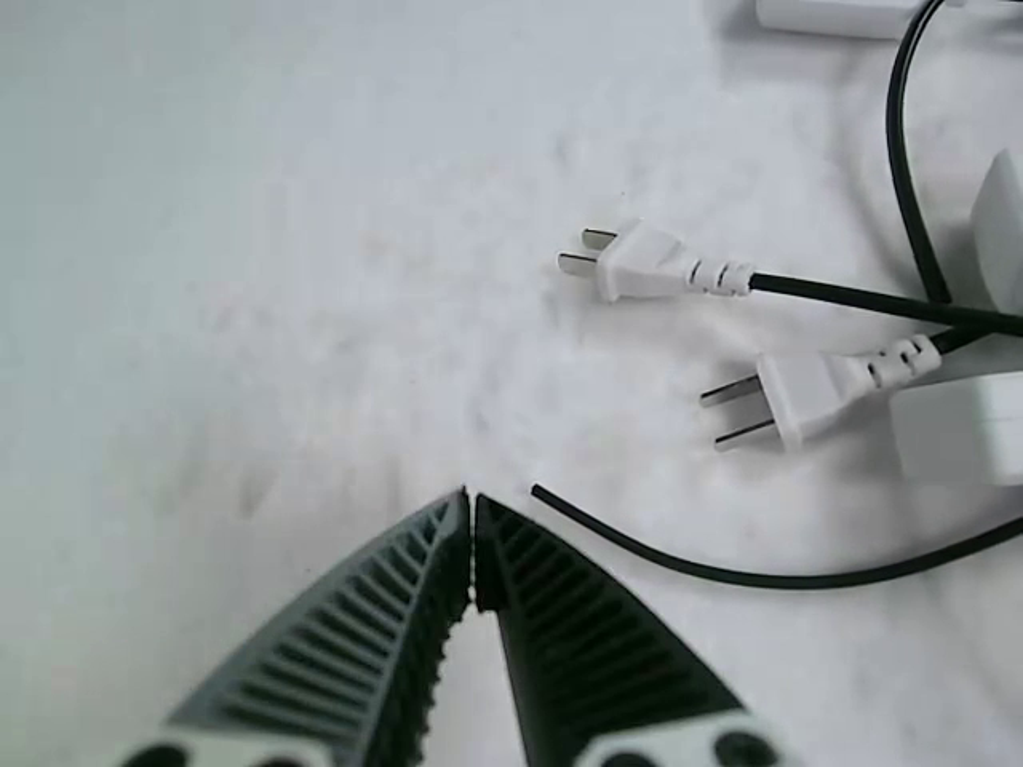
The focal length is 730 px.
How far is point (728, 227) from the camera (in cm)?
18.1
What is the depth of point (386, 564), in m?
0.108
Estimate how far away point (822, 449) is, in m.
0.161
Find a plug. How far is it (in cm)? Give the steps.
Pixel: (636, 262)
Edge pixels: (654, 228), (657, 297)
Size in the image = √((657 − 654)² + (297 − 228)²) = 69 px
Physical size ≈ 1.6 cm
Depth = focal length × physical size ÷ size in the image = 730 × 1.6 ÷ 69 = 16.9 cm
